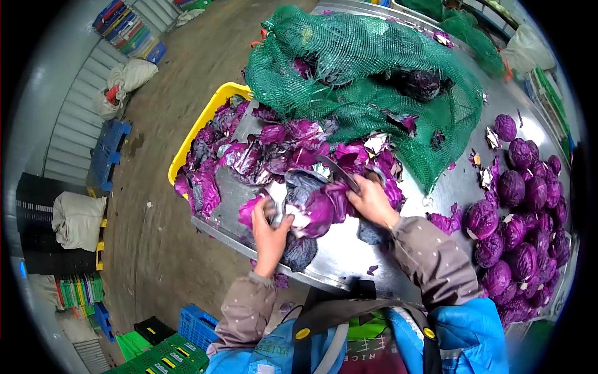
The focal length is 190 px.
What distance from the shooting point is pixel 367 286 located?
34.7 centimetres

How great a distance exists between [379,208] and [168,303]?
80.98 inches

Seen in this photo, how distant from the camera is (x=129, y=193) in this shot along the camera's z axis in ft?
5.37

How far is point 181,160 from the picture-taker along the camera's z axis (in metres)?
0.83

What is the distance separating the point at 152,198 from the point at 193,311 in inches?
45.80

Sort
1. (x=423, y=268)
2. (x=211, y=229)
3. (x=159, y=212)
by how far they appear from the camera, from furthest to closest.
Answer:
(x=159, y=212), (x=211, y=229), (x=423, y=268)

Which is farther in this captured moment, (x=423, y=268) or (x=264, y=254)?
(x=264, y=254)

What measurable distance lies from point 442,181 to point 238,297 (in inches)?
21.90

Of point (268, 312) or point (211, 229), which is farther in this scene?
point (211, 229)

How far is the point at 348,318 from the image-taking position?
207 mm

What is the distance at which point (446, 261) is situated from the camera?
0.22 metres

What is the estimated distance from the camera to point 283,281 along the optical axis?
4.016 feet

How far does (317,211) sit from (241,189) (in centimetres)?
23.4

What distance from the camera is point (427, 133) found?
41.3 centimetres

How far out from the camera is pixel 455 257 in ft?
0.71

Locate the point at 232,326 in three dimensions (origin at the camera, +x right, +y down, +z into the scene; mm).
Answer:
(-110, 244, 270)

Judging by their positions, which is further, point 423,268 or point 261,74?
point 261,74

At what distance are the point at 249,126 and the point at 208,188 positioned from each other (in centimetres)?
21.3

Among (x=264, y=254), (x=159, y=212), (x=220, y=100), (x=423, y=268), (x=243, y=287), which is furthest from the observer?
(x=159, y=212)

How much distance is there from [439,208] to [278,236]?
1.362 ft

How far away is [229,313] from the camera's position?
0.29m

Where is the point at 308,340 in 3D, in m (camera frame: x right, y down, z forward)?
(0.021, 0.206, 0.205)

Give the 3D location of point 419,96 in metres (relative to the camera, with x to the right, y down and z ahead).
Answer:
(0.339, -0.255, 0.384)
